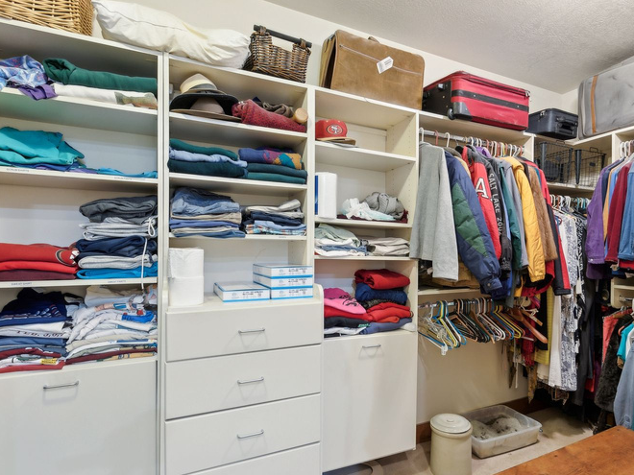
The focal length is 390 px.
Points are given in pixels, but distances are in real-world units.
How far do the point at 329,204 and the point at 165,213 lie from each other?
725 millimetres

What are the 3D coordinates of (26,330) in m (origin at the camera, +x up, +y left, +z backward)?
(-0.36, 1.07, -1.62)

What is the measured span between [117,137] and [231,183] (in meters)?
0.60

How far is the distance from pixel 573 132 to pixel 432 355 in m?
1.87

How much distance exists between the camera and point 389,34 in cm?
236

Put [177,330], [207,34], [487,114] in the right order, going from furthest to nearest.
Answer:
[487,114] > [207,34] > [177,330]

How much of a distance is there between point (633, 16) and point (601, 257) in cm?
134

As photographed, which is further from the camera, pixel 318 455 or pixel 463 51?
pixel 463 51

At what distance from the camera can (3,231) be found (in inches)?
71.8

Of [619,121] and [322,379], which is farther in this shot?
[619,121]

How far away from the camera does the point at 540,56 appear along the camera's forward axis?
7.92 feet

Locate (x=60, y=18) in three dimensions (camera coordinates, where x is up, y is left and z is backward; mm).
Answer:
(793, 915, -1620)

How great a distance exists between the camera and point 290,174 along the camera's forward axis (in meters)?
1.87

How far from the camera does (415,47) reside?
2.49 meters

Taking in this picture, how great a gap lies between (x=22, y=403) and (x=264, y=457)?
2.90 feet

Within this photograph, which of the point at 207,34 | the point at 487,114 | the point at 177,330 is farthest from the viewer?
the point at 487,114

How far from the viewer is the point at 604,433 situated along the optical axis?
4.98 ft

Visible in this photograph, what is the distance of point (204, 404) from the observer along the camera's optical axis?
1.49 meters

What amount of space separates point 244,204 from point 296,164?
1.22 ft

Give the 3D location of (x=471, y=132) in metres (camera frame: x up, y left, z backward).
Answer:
(0.68, -1.02, -2.42)

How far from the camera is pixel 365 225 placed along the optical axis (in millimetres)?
2150

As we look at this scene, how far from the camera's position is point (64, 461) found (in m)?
1.57
